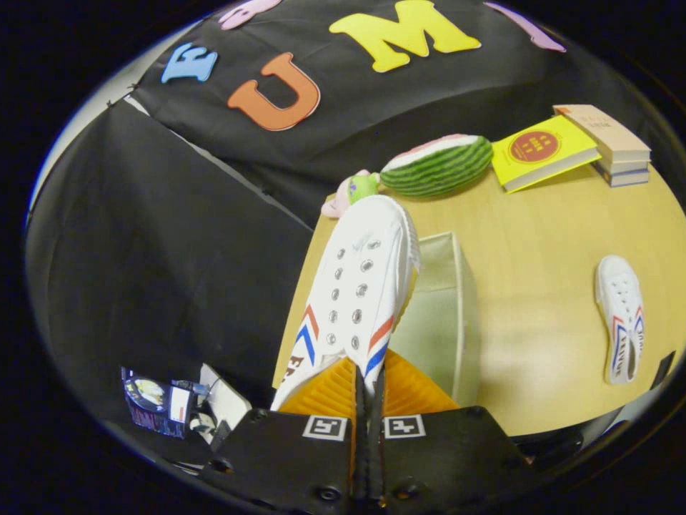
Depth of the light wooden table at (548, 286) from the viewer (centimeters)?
27.0 cm

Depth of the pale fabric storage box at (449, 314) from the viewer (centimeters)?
36.3 cm

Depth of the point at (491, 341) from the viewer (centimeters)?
30.0 cm

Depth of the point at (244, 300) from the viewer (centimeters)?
90.7 cm

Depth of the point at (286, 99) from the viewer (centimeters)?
53.9 cm

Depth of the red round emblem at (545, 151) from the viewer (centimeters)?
29.3 cm

